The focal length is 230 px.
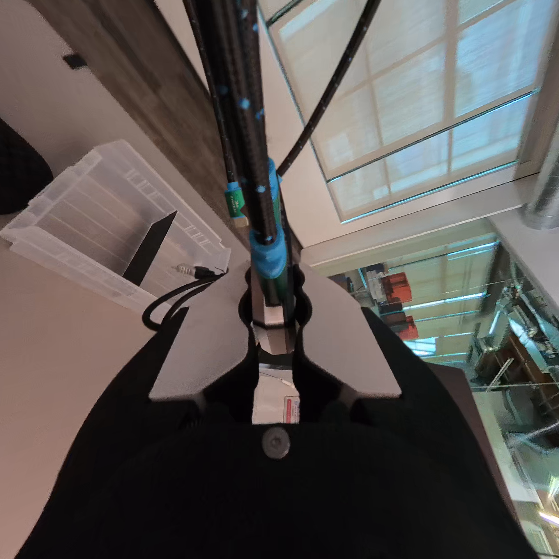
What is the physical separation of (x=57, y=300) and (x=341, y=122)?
2930mm

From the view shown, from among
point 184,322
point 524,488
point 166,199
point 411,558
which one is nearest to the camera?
point 411,558

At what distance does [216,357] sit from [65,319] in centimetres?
39.2

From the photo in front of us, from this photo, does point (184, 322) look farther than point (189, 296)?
No

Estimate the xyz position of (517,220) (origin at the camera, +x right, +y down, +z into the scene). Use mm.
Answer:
(2693, -669, 2650)

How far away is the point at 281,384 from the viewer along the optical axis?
0.443 meters

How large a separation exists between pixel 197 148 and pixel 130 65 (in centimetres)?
60.2

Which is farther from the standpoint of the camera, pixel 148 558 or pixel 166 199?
pixel 166 199

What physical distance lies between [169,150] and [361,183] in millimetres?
2322

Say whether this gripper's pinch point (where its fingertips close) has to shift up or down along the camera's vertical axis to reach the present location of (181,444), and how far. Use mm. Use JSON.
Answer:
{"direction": "down", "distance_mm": 42}

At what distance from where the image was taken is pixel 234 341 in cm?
7.9

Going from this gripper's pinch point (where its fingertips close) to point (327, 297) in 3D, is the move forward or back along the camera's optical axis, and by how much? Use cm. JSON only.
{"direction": "back", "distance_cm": 4.6}

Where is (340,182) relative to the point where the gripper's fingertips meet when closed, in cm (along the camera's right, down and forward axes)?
(79.3, -124.5, 289.8)

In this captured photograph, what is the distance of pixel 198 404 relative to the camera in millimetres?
63

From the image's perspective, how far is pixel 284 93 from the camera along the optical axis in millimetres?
2287

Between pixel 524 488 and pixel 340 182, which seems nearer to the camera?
pixel 340 182

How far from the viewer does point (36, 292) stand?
31.7 cm

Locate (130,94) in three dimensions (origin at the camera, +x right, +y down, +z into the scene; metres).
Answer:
(-0.935, -1.163, 1.472)

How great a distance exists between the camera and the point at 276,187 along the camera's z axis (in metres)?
0.087

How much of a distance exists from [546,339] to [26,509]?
4785 millimetres

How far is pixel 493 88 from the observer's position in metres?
2.218

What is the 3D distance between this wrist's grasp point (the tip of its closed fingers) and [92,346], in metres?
0.372

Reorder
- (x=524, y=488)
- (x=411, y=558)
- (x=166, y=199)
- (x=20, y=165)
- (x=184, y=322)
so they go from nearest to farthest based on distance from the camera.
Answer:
1. (x=411, y=558)
2. (x=184, y=322)
3. (x=20, y=165)
4. (x=166, y=199)
5. (x=524, y=488)

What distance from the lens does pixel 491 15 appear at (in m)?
1.864

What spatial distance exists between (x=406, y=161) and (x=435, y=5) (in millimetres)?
1248

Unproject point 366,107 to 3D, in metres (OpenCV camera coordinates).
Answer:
(0.885, -1.755, 2.390)

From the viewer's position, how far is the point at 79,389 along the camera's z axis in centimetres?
33.2
